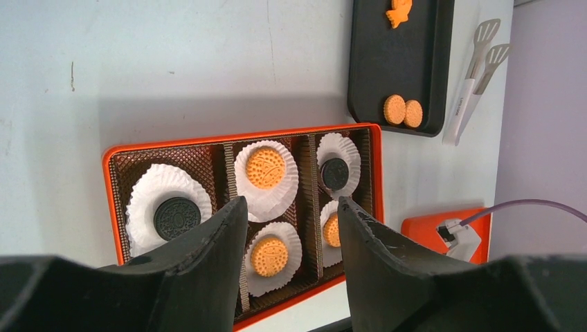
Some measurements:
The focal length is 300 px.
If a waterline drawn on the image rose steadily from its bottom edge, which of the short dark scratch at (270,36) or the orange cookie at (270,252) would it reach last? the short dark scratch
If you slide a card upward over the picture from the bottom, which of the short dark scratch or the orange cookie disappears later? the short dark scratch
